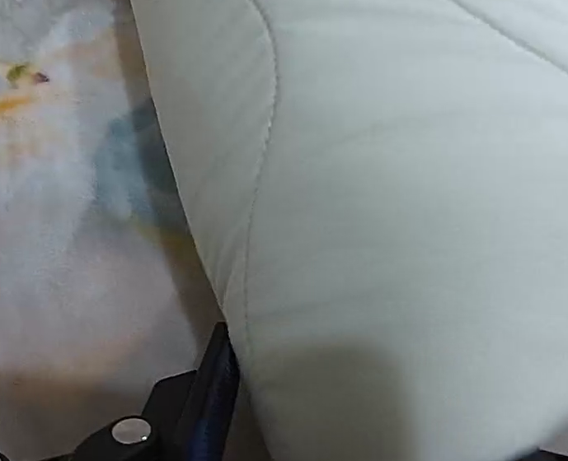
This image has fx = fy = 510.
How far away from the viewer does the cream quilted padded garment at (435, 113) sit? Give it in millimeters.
Its depth is about 86 mm.
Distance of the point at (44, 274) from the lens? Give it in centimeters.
Depth: 15.8 cm.
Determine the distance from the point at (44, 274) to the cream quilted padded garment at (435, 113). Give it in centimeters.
I get 13.4 cm.
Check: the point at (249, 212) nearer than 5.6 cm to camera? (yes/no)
No
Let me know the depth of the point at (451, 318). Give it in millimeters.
Close to 74 mm.
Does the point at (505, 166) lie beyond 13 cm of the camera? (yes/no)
No
